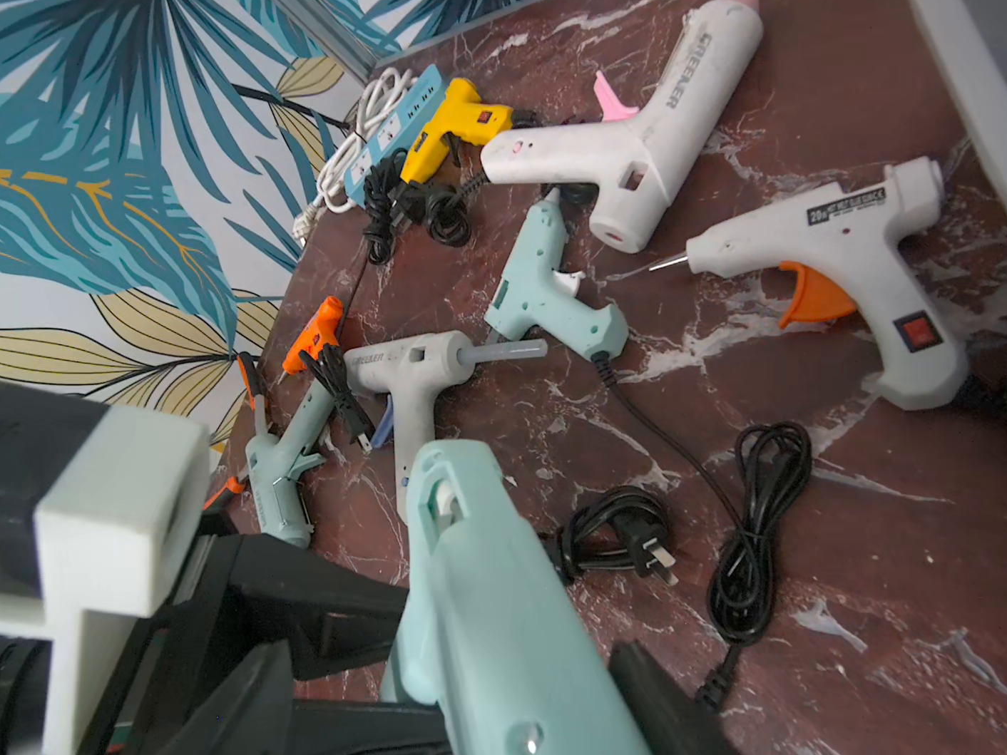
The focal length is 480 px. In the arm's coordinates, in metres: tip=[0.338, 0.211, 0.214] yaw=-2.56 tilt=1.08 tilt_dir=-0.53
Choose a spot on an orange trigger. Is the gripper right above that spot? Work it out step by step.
Orange trigger: at (817, 297)
Where the gripper would land: (710, 657)
Offset right in the picture ≈ 0.086 m
Offset up in the picture ≈ 0.148 m
Picture right, in the arm's axes = (cos(yaw), sin(yaw)) = (cos(-2.56), sin(-2.56)) = (-0.836, -0.549)
Picture up, in the arm's axes = (-sin(yaw), cos(yaw)) = (0.549, -0.836)
Move = offset right × picture right + offset up × picture up = 0.086 × (-0.836, -0.549) + 0.148 × (0.549, -0.836) = (0.009, -0.171) m
Goal = tip + move = (0.338, 0.211) + (0.009, -0.171) = (0.347, 0.040) m
Length of the move = √(0.009² + (-0.171)²) = 0.171 m
Lined up (within 0.02 m)? 0.171 ≥ 0.02, so no
